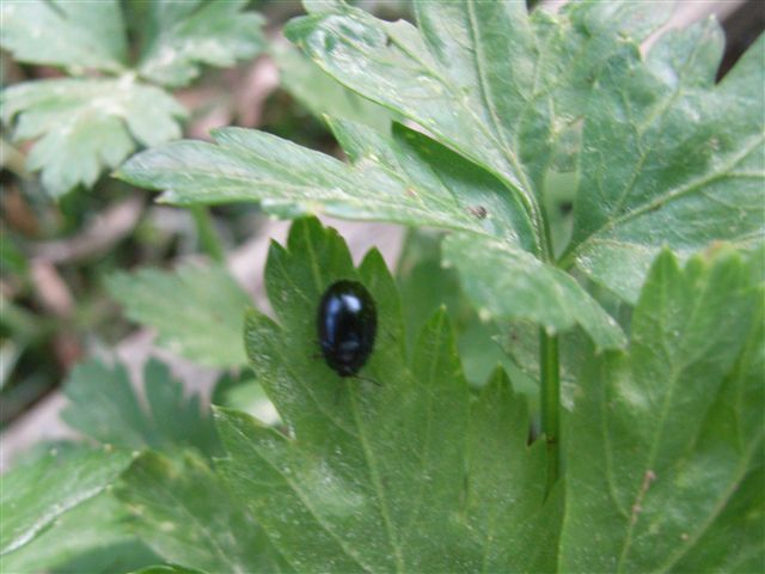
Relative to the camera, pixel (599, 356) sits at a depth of 89 mm.
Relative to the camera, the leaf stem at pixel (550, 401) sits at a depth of 100 mm.
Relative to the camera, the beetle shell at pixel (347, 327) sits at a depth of 94 mm.
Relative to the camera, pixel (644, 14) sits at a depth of 105 mm.
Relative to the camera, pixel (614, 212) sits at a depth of 100 mm.
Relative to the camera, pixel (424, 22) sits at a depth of 106 mm.
